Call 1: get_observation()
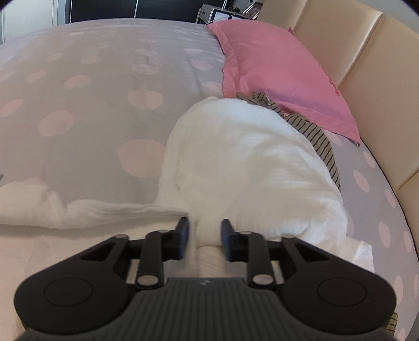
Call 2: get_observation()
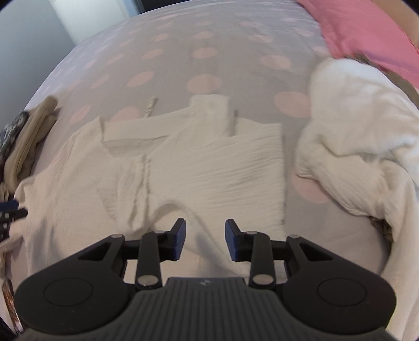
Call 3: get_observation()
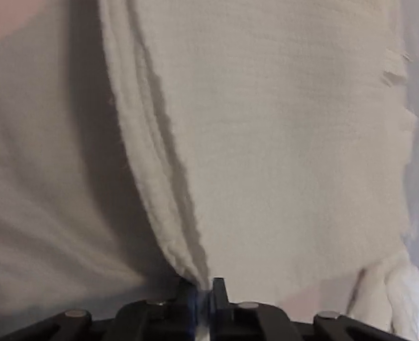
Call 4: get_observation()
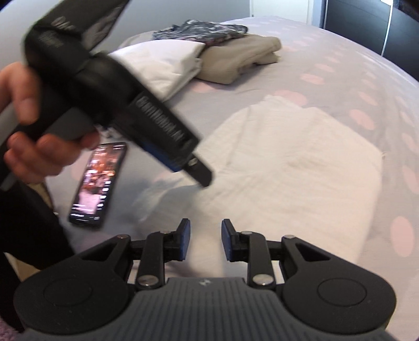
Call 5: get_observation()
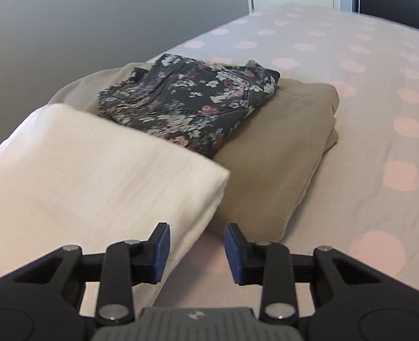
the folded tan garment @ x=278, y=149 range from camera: 32.1 cm
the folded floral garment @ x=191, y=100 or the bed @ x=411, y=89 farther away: the bed
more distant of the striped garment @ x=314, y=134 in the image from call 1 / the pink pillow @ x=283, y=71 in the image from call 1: the pink pillow
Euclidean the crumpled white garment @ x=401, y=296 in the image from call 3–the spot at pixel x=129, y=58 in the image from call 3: 38.9 cm
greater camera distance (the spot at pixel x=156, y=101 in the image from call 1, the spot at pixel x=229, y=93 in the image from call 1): the spot at pixel x=229, y=93 in the image from call 1
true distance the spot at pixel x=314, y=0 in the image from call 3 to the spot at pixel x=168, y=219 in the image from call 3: 17.3 cm
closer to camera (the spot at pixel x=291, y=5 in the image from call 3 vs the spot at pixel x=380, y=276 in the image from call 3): the spot at pixel x=291, y=5 in the image from call 3
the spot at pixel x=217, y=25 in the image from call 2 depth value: 53.9 cm
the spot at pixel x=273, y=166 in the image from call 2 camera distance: 24.1 cm
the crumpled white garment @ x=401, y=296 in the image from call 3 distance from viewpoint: 36.7 cm
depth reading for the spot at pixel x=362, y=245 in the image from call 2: 17.6 cm
